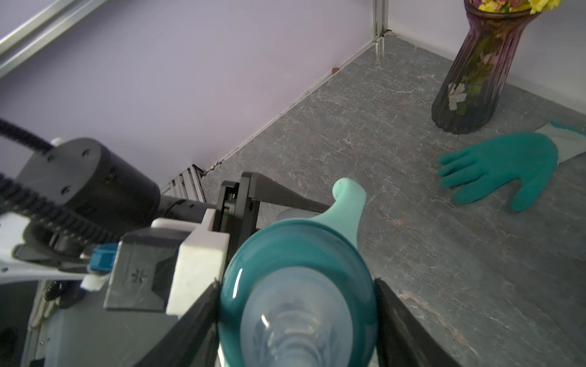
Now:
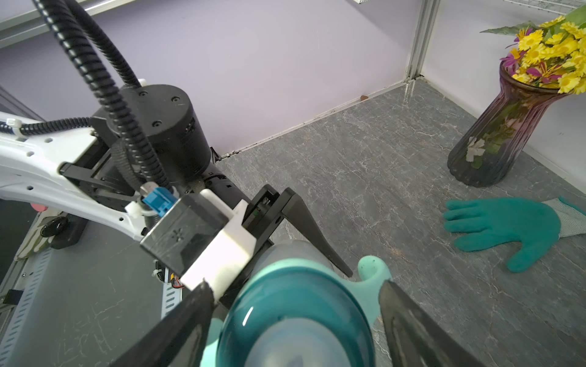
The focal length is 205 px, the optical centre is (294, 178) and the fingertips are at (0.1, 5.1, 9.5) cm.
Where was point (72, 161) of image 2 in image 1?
[23, 242]
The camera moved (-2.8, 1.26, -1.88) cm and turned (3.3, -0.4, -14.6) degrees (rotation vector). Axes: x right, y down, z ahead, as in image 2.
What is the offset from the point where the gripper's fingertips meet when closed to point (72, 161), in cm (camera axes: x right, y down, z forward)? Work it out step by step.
Match in image 1: (23, 242)
Lens distortion: small
Without the rotation = (23, 242) rotated by (-3.3, 0.4, 14.6) degrees = (15, 183)
Shift in x = 15 - 72 = -57 px
Pixels from centre = 15 - 294 = -279 px
Depth = (focal length * move right - pixels from centre * move ahead) / shift = (205 * (-2.8) - (-279) * (-1.88)) / (-57) = (-574 - 524.52) / (-57) = -1098.52 / (-57) = 19.3 cm
Right of the camera = (x - centre x) * depth / focal length = (72 - 294) * 19.3 / 205 = -20.9 cm
Down from the camera = (y - centre y) * depth / focal length = (161 - 178) * 19.3 / 205 = -1.6 cm
From the fingertips = (right, down, depth) - fingertips = (-20.9, -1.6, 19.3) - (0.1, 5.1, 9.5) = (-21.0, -6.7, 9.8) cm
Would the fingertips close on that exact spot? no
